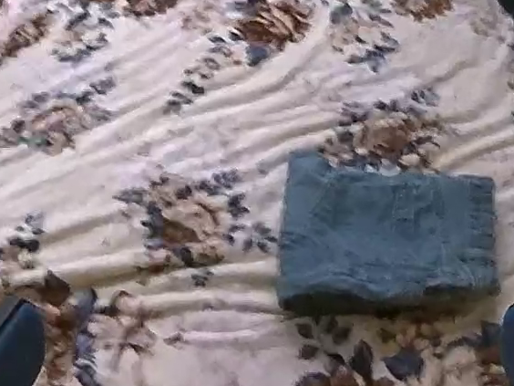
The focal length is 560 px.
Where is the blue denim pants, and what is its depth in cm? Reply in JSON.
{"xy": [388, 234], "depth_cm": 69.8}
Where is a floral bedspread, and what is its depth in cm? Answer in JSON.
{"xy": [173, 83], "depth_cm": 97.5}
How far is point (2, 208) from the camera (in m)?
0.817
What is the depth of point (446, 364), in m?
0.594
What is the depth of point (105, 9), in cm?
116.9
